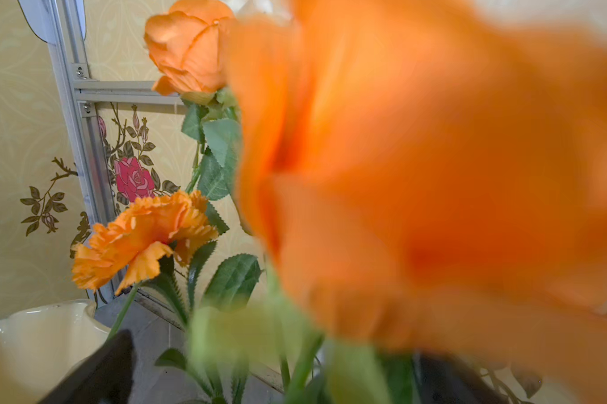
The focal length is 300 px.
(1) To set a sponge in the same half of the image as the orange rose at (183,35), should the robot put it in the left or right half?
Solution: left
(2) Which vertical rule-of-thirds line is the orange marigold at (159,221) nearer to: right or left?
Solution: left
(3) With a gradient filter shading the lower part of the frame, which of the orange marigold or the orange rose at (183,35) receives heavier shading?
Solution: the orange marigold
